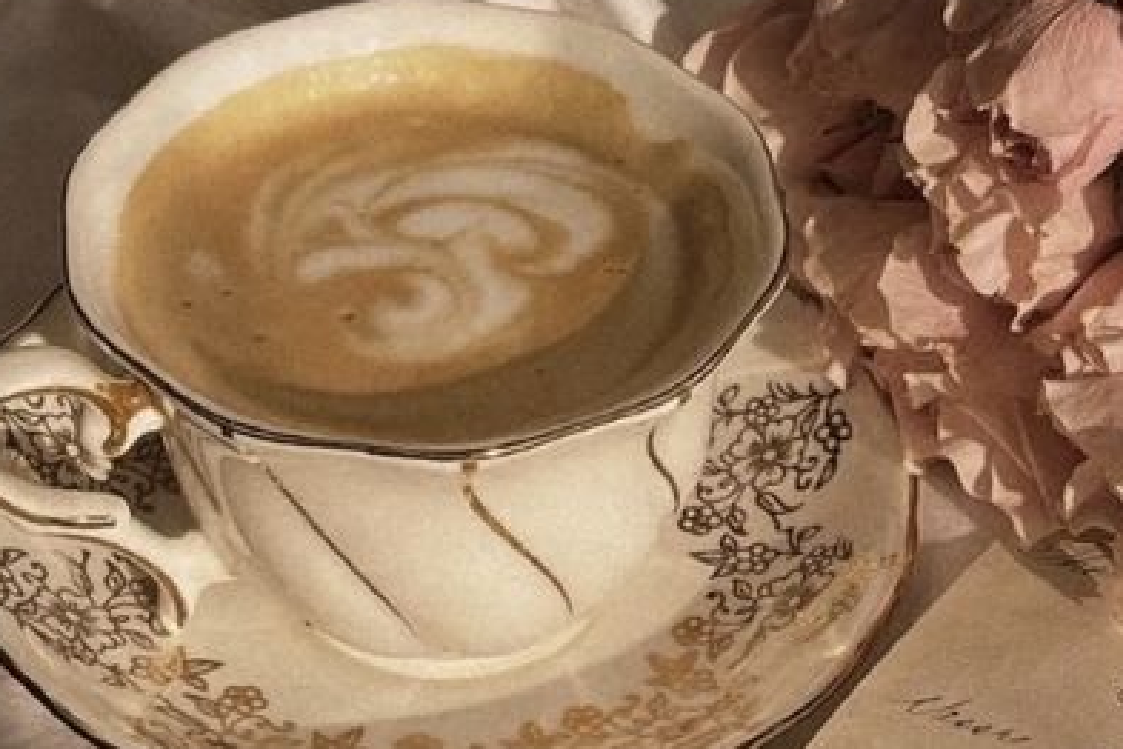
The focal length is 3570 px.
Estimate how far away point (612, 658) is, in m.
0.538
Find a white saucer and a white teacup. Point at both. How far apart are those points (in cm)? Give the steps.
White saucer: pixel (495, 736), depth ~ 52.6 cm
White teacup: pixel (384, 490), depth ~ 48.9 cm
Difference across the image ~ 3.4 cm
Depth difference = 52.6 - 48.9 = 3.7 cm
Total distance = sqrt(difference across the image**2 + depth difference**2) = sqrt(3.4**2 + 3.7**2) = 5.0 cm
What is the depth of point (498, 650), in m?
0.529
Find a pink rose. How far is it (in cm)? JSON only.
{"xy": [1027, 130], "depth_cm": 48.6}
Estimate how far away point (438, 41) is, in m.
0.539
